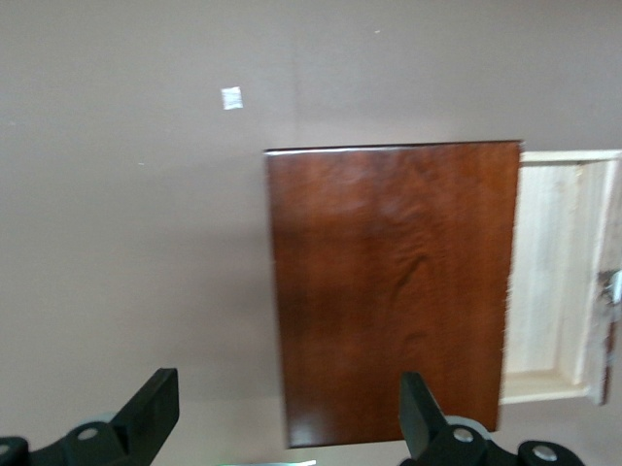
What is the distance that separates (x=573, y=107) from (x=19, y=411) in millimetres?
1031

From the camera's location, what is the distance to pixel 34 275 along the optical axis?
1.926 feet

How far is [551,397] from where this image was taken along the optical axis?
19.79 inches

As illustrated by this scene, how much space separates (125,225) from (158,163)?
0.11 m

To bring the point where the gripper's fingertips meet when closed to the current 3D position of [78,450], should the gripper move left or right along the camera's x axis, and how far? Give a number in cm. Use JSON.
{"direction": "left", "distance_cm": 5.2}

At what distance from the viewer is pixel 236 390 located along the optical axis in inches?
25.65

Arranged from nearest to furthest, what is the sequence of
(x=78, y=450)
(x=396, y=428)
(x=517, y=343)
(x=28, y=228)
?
(x=78, y=450)
(x=396, y=428)
(x=517, y=343)
(x=28, y=228)

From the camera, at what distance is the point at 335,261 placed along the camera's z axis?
38.9 centimetres

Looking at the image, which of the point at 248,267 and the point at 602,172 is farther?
the point at 248,267

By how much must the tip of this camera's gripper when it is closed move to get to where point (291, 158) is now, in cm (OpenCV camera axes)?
(-1.2, -13.8, 19.8)

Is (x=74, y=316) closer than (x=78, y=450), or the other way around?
(x=78, y=450)

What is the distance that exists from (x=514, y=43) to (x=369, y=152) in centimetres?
36.6

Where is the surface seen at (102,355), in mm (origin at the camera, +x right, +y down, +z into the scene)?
(-353, 198, 623)

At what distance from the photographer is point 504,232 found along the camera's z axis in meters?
0.39

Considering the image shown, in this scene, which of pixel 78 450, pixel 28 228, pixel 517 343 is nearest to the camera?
pixel 78 450

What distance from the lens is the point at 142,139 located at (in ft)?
1.81

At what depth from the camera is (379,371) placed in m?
0.42

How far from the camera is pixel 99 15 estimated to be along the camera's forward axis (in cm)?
51.2

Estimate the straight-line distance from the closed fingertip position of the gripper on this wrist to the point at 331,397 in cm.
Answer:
28.9

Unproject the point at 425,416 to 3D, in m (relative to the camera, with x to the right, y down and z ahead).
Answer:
(0.034, 0.055, 0.115)

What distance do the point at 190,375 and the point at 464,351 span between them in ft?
1.48

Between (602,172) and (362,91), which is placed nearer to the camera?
(602,172)

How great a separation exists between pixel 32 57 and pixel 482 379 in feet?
2.37

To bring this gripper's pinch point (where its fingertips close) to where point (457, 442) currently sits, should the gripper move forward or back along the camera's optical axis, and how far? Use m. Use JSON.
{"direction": "back", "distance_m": 0.064}

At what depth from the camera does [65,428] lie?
65.0 centimetres

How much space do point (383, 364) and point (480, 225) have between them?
0.18m

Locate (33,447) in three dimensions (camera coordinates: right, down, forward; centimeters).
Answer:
(-48.9, 36.6, 65.3)
